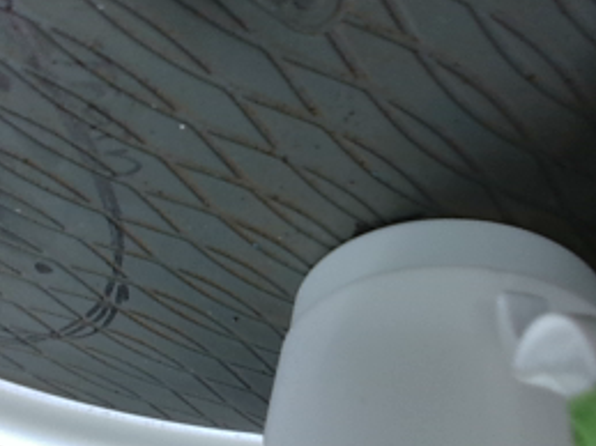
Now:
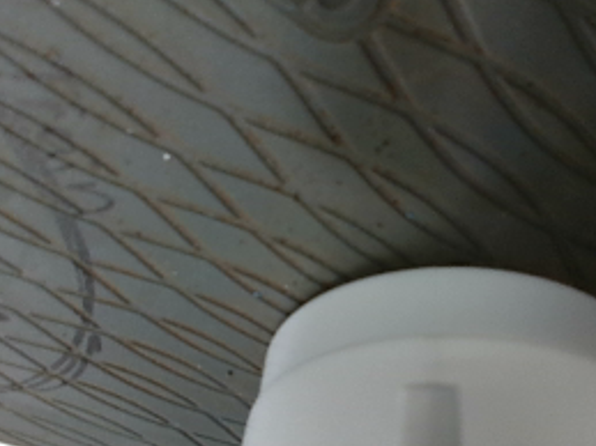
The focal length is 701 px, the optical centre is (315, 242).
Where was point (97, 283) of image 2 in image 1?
[126, 237]
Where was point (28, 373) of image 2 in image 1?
[66, 322]
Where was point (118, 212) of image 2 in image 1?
[144, 174]
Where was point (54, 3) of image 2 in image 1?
[99, 7]
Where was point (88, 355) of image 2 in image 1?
[117, 303]
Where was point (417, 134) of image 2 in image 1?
[375, 106]
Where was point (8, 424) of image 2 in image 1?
[46, 371]
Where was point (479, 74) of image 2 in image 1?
[417, 58]
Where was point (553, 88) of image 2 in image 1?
[473, 68]
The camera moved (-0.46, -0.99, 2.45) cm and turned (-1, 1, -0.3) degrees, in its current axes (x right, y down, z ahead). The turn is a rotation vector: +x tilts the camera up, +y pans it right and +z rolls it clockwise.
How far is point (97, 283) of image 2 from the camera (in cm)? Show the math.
Match in image 1: (126, 237)
Lens distortion: small
Without the rotation = (126, 237) rotated by (1, -1, 0.3) degrees = (113, 224)
Disparity in y = 224 − 283 = -59 px
Pixels from centre = 224 − 242 = -18 px
Depth = (focal length × move down − pixels from centre × move ahead) / disparity = (701 × (-0.99) − (-18) × 2.45) / (-59) = (-693.99 − (-44.1)) / (-59) = -649.89 / (-59) = 11.0 cm
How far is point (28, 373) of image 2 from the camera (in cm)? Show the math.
Match in image 1: (66, 322)
Lens distortion: small
Without the rotation = (66, 322) rotated by (1, -1, 0.3) degrees = (52, 309)
Disparity in y = 309 − 373 = -64 px
Pixels from centre = 309 − 242 = 67 px
Depth = (focal length × move down − pixels from centre × move ahead) / disparity = (701 × (-0.99) − 67 × 2.45) / (-64) = (-693.99 − 164.15) / (-64) = -858.14 / (-64) = 13.4 cm
